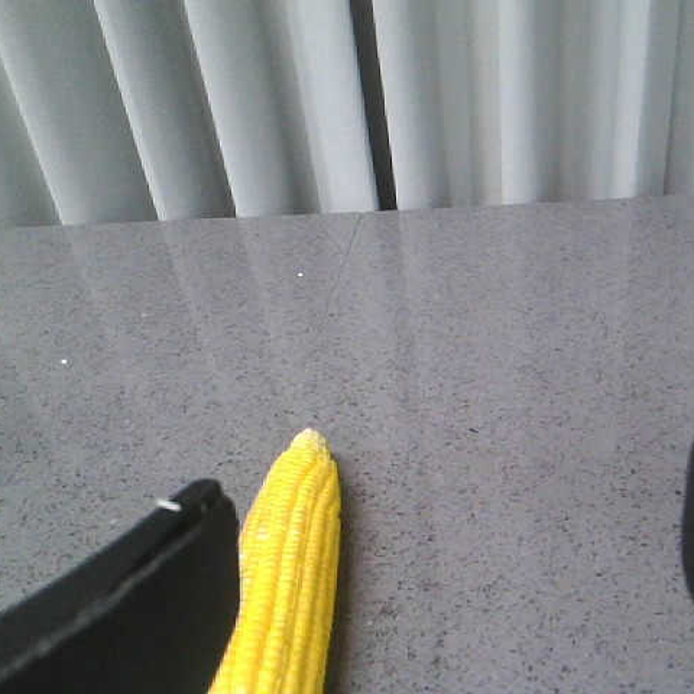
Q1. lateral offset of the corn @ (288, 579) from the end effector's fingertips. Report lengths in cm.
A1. 7.3 to the left

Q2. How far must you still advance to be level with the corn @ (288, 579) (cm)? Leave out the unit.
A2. 15.0

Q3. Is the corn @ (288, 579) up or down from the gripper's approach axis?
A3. down

